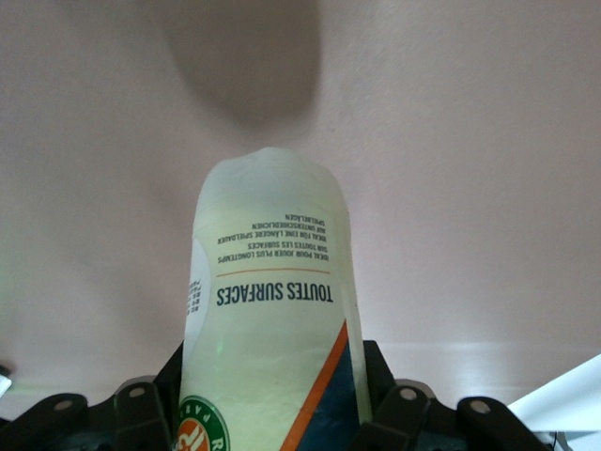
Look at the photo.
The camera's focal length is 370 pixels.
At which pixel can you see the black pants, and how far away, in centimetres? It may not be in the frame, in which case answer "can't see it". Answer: can't see it
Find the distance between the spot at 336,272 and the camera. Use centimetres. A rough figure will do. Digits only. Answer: 14
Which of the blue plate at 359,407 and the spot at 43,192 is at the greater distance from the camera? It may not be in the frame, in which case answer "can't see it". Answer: can't see it
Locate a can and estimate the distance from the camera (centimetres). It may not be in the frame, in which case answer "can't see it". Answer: 272,302, 12 centimeters
